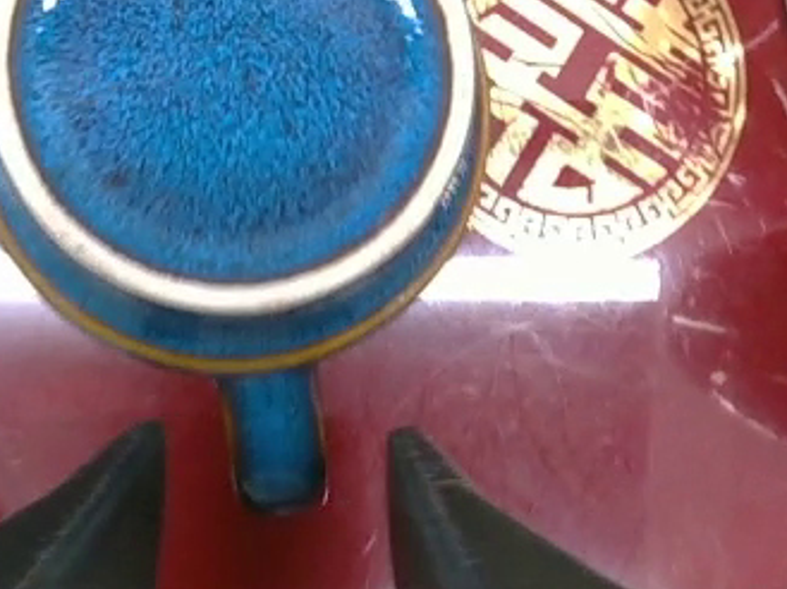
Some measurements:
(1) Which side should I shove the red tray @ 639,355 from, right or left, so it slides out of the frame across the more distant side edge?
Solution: right
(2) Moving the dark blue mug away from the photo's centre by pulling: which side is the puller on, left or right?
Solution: left
